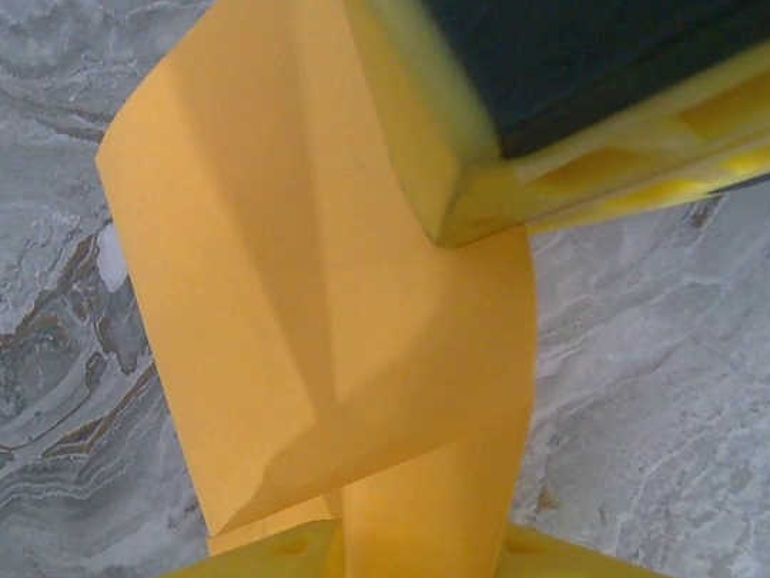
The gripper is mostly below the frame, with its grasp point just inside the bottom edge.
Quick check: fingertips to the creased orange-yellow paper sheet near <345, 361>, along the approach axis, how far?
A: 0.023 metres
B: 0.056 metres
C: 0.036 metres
A
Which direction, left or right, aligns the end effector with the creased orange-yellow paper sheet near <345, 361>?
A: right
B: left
B
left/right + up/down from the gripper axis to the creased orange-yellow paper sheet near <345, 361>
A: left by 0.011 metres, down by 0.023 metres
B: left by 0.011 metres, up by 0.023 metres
B
